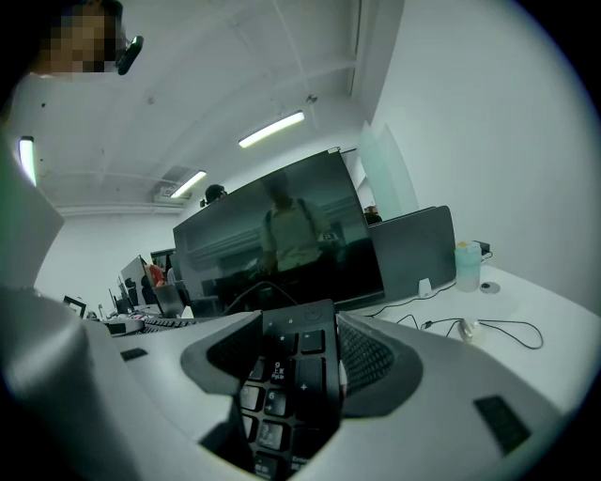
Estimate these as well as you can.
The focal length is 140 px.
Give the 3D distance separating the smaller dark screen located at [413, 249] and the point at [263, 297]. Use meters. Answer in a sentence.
Between the smaller dark screen located at [413, 249] and the point at [263, 297], the distance is 0.422 meters.

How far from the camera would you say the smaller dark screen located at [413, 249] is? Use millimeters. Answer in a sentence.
From where the picture was taken, the smaller dark screen located at [413, 249] is about 329 millimeters away.

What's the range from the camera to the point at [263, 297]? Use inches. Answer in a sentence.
The camera sees the point at [263, 297] at a depth of 13.2 inches.

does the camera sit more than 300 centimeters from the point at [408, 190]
no

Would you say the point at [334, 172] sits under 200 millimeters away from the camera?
no

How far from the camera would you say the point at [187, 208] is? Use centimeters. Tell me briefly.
The point at [187, 208] is at a depth of 350.4 centimeters.

